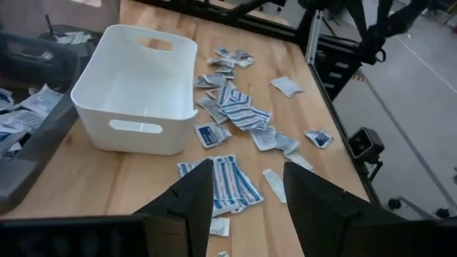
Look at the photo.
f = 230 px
Q: lateral offset of the white packet at x=219, y=228 from the end effector's fingertips. Use inches.
A: Around 0.9 inches to the left.
Q: How much farther forward along the gripper's pointing direction is the white packet at x=219, y=228 than the fingertips in inches?
A: 4.7 inches ahead.
Q: How far does the TCP still need to travel forward to reach the level of the blue-printed packet at x=321, y=138 in inches?
A: Estimated 12.0 inches.
Q: How far must I translate sideways so my jaws align with the blue-printed packet at x=321, y=138 in inches?
A: 6.3 inches to the right, approximately.
